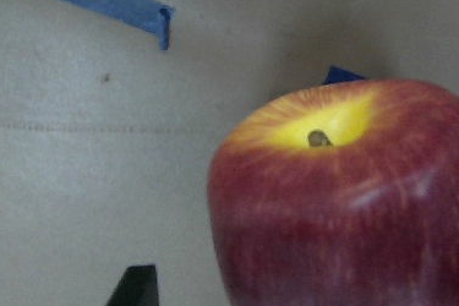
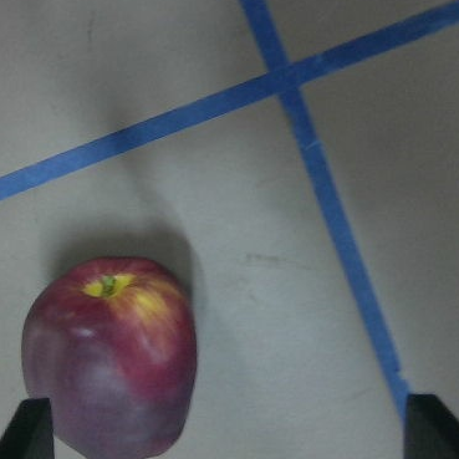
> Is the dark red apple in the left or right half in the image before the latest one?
right
